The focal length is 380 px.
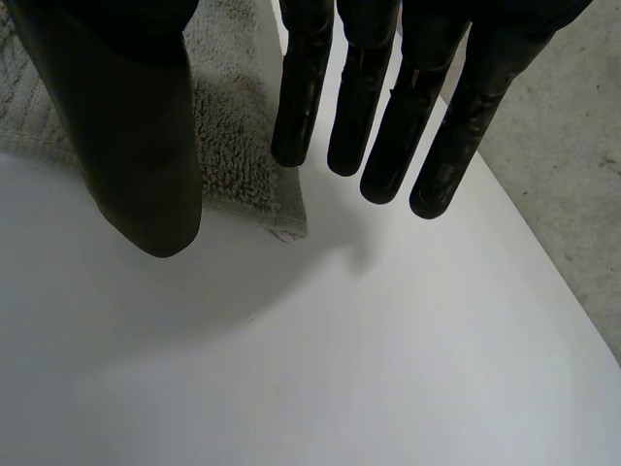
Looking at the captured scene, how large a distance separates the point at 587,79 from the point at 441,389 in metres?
0.418

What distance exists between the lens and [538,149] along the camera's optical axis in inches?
18.15

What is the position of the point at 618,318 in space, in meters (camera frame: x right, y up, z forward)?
(0.375, -0.107, 0.456)

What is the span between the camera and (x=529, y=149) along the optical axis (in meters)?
0.466

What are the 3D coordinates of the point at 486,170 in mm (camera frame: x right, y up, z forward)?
(224, 74, 476)

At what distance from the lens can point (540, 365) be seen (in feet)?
0.909

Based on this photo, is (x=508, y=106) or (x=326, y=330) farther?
(x=508, y=106)

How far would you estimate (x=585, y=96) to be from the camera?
424 mm

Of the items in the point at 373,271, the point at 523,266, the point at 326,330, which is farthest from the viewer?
the point at 523,266

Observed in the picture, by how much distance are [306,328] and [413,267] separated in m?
0.108

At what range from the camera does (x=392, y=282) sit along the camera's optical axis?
20.9 cm

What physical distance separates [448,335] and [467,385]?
1.08 inches

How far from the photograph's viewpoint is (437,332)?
0.686 feet

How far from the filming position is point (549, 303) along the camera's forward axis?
379 millimetres

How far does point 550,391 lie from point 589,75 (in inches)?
13.81

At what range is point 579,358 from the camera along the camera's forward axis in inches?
13.92

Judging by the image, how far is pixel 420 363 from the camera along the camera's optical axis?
185 millimetres

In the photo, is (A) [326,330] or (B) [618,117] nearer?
(A) [326,330]

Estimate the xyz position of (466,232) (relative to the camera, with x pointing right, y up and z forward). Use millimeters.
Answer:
(135, -2, 324)

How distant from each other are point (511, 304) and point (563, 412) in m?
0.080

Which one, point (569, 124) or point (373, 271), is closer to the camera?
point (373, 271)

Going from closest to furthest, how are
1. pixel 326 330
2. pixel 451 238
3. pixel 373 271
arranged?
pixel 326 330, pixel 373 271, pixel 451 238

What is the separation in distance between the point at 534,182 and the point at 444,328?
0.346 metres
